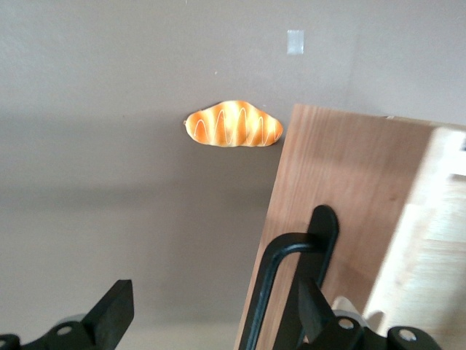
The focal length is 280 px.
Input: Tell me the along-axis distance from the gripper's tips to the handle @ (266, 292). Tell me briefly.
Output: 0.8 cm more.
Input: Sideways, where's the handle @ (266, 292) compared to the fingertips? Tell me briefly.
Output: For the handle @ (266, 292): 3.1 cm right.
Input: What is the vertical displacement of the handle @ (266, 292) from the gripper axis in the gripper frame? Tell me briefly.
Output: Roughly 1.9 cm down.
